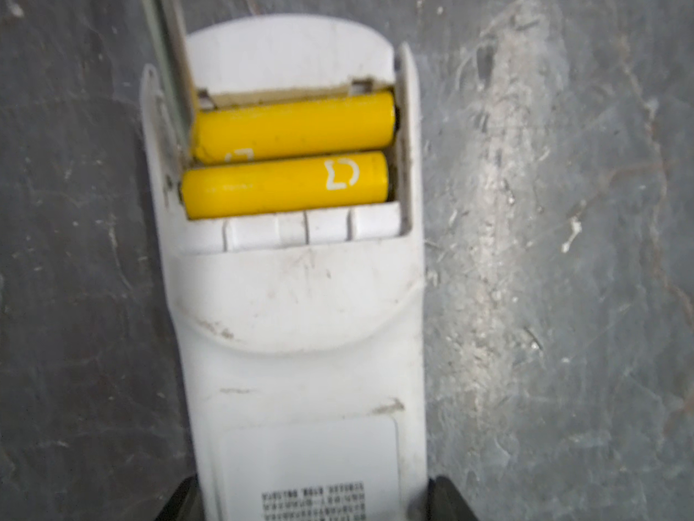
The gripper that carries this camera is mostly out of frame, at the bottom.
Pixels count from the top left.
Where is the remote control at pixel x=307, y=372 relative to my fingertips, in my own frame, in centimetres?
left 0.1 centimetres, up 3.7 centimetres, forward 0.3 centimetres
